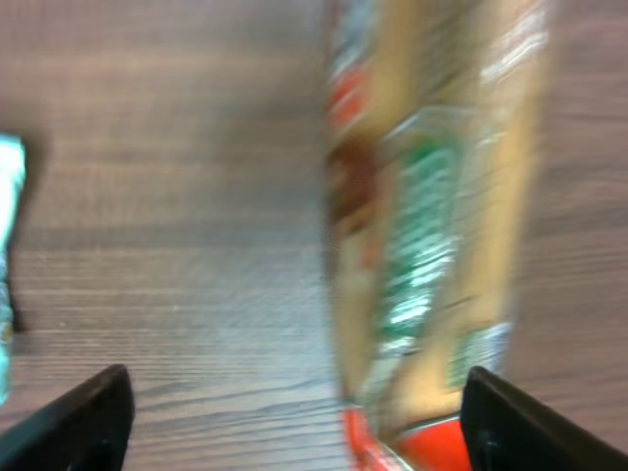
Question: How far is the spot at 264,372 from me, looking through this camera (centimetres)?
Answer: 21.9 cm

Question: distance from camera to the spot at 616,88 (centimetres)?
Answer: 17.0 cm

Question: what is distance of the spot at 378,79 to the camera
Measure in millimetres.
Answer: 165 mm

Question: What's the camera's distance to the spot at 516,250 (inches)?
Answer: 7.7 in

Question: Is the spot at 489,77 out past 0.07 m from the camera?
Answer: yes

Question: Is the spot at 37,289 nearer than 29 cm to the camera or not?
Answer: yes

